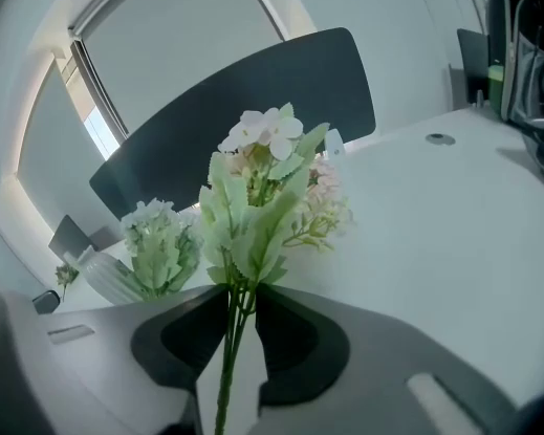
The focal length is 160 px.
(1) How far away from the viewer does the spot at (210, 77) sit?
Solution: 21.4 cm
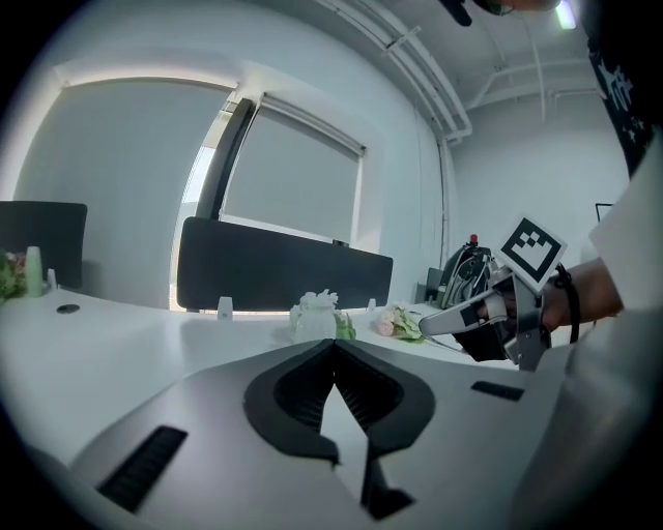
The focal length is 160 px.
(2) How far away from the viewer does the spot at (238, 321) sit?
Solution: 36.5 cm
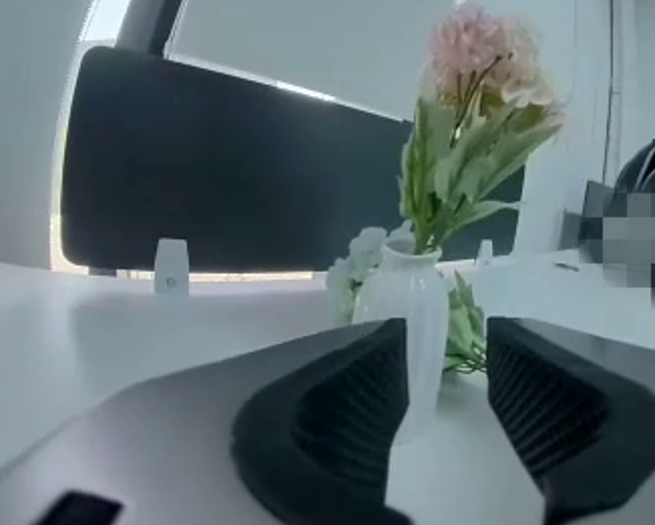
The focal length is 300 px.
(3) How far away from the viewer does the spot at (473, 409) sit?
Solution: 21.7 cm
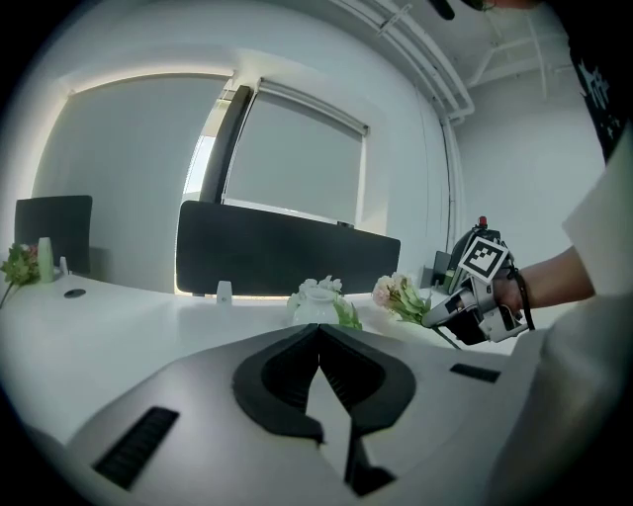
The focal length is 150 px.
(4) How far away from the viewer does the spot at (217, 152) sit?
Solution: 52.4 cm
